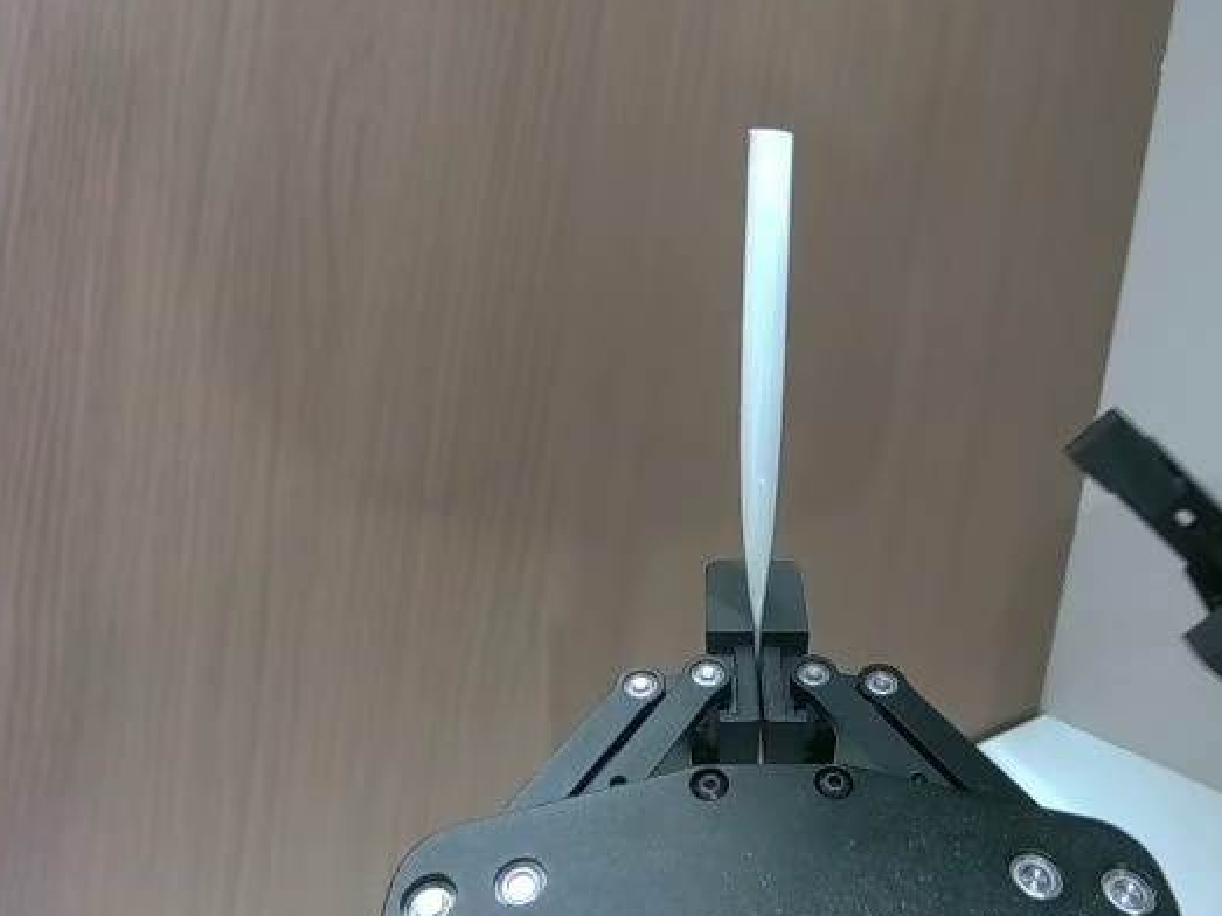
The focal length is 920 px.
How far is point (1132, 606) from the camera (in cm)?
75.6
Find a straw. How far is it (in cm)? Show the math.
Position in the image: (767, 375)
Edges: (752, 624), (771, 129)
Size in pixels = sqrt((771 - 752)^2 + (624 - 129)^2) = 495 px
Physical size ≈ 8.6 cm
Depth = focal length * physical size / size in pixels = 920 * 8.6 / 495 = 16.0 cm
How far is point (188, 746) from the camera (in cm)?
31.4
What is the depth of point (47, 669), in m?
0.280
